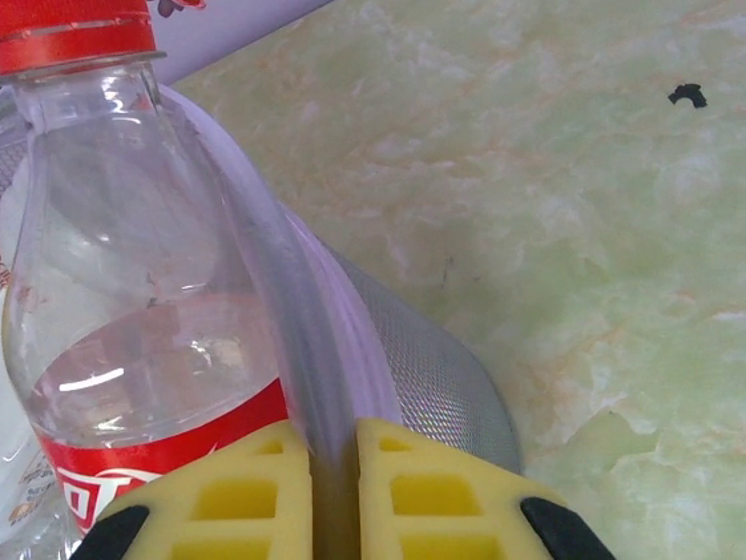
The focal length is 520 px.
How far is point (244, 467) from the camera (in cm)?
7.3
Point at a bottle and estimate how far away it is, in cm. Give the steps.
Pixel: (138, 333)
Edge pixels: (16, 254), (217, 180)
Size in pixels = sqrt((217 - 16)**2 + (254 - 180)**2) = 214 px
Physical size ~ 4.3 cm
Depth = focal length * physical size / size in pixels = 520 * 4.3 / 214 = 10.4 cm
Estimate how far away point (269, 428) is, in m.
0.085
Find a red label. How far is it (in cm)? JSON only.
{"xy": [95, 476], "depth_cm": 9.8}
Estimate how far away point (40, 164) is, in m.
0.098
